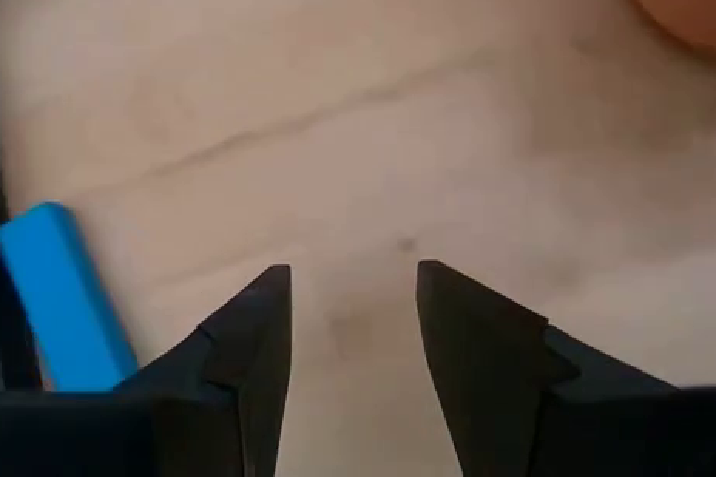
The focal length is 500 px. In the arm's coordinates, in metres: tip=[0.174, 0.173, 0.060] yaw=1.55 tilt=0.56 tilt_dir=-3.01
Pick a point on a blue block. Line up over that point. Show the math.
Blue block: at (90, 360)
Where the gripper would land: (350, 298)
Offset right in the picture ~ -0.090 m
Offset up in the picture ~ -0.021 m
Picture right, in the arm's axes = (cos(yaw), sin(yaw)) = (cos(1.55), sin(1.55)) = (0.021, 1.000)
Picture up, in the arm's axes = (-sin(yaw), cos(yaw)) = (-1.000, 0.021)
Move = offset right * picture right + offset up * picture up = -0.090 * (0.021, 1.000) + (-0.021) * (-1.000, 0.021) = (0.019, -0.090) m
Target = tip + move = (0.174, 0.173) + (0.019, -0.090) = (0.193, 0.083) m
Length of the move = sqrt(0.019**2 + (-0.090)**2) = 0.092 m
Lined up to begin with (within 0.02 m)? 0.092 >= 0.02, so no
